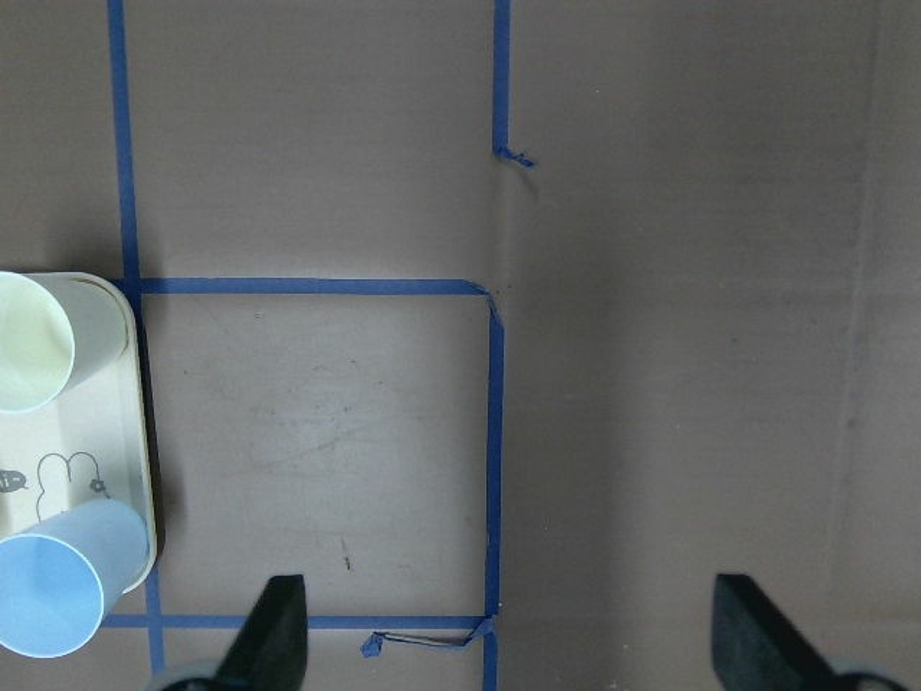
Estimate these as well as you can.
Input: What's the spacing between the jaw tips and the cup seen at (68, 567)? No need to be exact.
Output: About 0.41 m
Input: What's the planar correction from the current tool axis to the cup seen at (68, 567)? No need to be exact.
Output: Left 0.28 m, then down 0.12 m
